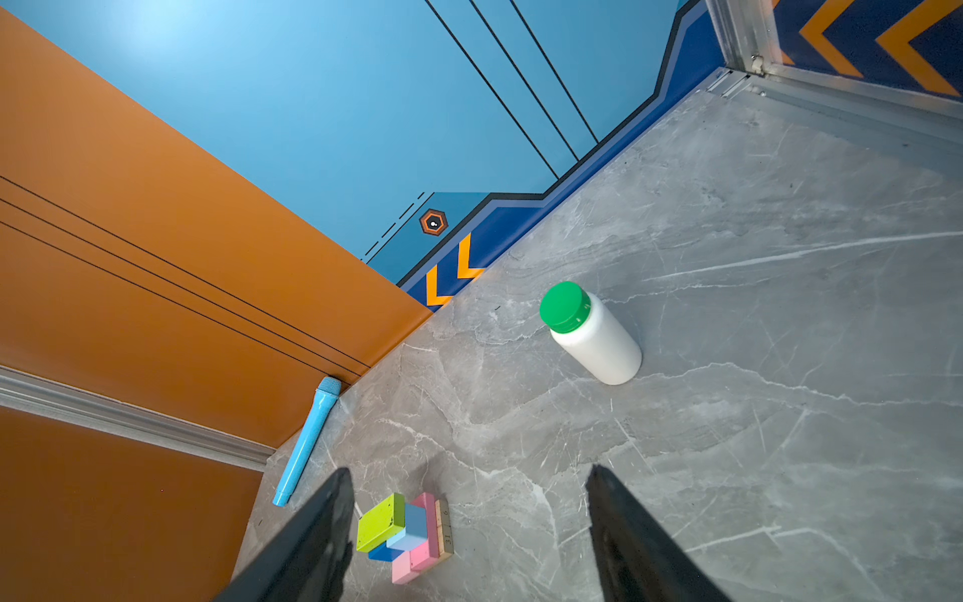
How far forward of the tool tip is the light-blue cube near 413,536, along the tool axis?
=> The light-blue cube near 413,536: 5.5 in.
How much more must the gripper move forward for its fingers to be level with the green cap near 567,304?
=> About 7.0 in, forward only.
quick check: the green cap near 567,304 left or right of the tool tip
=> Right!
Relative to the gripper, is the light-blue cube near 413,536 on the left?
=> yes
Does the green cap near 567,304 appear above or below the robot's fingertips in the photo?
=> In the photo, the green cap near 567,304 is above the robot's fingertips.
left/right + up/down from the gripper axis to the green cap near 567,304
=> You'd move 3.2 in right and 1.7 in down.
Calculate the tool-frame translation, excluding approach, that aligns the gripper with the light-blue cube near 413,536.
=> Move 2.2 in left and 10.7 in down.
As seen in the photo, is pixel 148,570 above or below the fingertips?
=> Pixel 148,570 appears below the fingertips in the photo.
